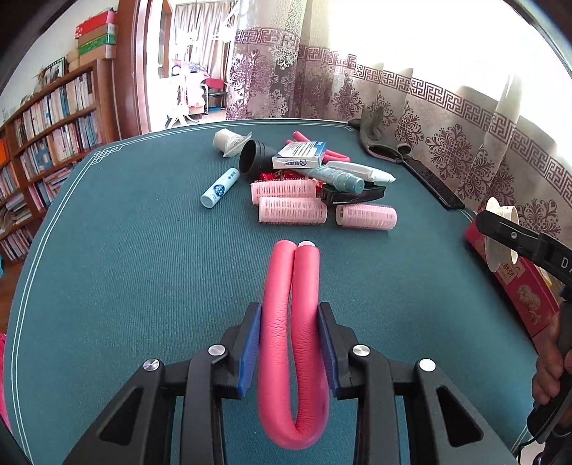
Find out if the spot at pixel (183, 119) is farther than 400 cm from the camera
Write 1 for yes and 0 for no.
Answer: 0
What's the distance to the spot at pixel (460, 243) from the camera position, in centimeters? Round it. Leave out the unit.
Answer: 26
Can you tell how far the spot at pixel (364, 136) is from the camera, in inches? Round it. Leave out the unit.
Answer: 18
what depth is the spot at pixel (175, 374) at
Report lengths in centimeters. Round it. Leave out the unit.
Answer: 6
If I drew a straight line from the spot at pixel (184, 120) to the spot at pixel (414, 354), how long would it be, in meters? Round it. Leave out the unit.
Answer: 3.80
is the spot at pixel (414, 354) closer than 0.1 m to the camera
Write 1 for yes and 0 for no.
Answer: 0
